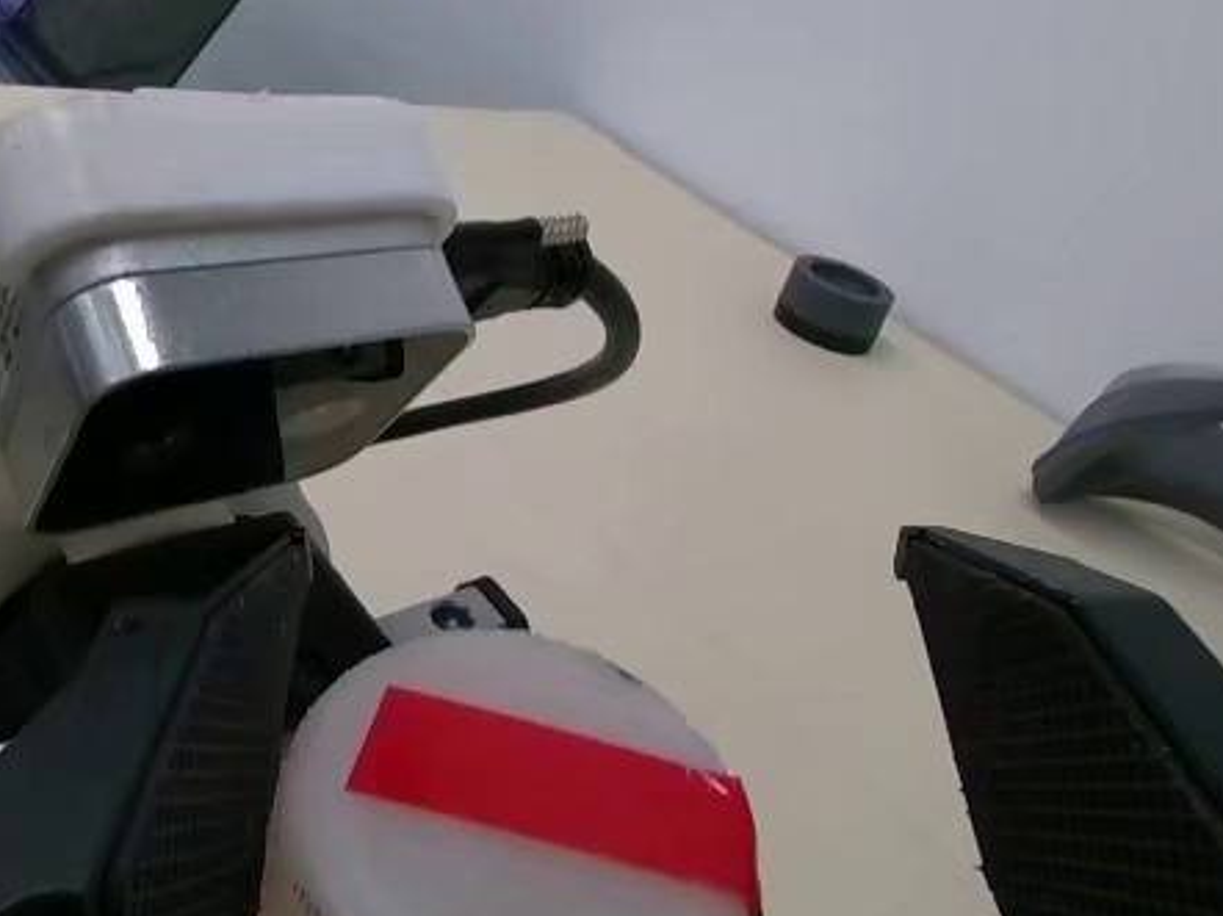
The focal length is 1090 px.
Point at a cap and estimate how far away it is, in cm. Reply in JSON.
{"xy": [510, 859], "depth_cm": 9.3}
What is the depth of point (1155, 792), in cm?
6.7
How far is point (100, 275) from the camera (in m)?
0.100
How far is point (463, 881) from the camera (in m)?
0.091
